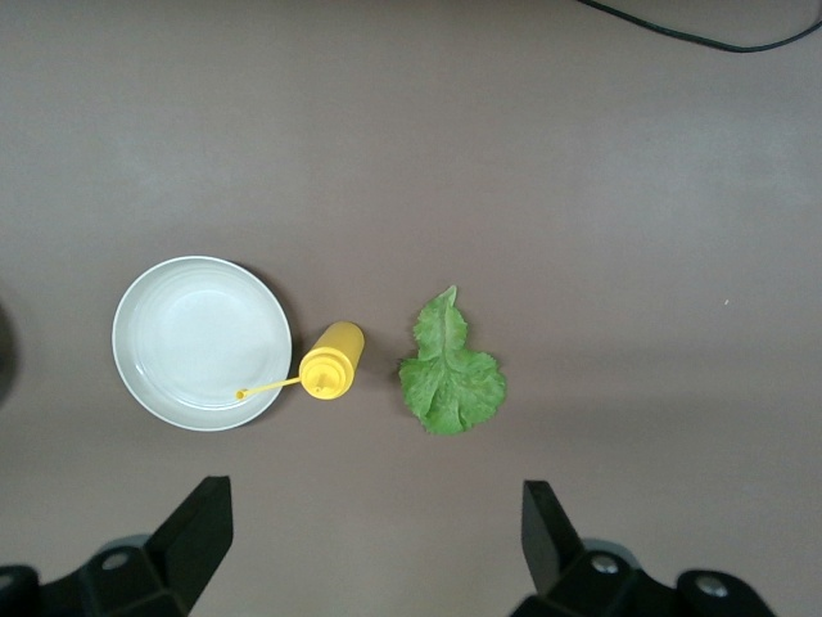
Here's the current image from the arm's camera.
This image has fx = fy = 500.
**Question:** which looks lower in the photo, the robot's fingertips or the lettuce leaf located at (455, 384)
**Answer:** The robot's fingertips

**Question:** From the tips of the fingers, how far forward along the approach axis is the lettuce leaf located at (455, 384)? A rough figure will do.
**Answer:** About 40 centimeters

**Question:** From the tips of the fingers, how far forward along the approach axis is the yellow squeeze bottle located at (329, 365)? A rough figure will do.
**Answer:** About 26 centimeters

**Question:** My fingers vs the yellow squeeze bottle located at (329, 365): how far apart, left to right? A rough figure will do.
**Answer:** Left by 6 centimeters

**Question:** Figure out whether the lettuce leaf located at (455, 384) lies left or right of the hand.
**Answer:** Right

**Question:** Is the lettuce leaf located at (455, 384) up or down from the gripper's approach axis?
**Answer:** Down

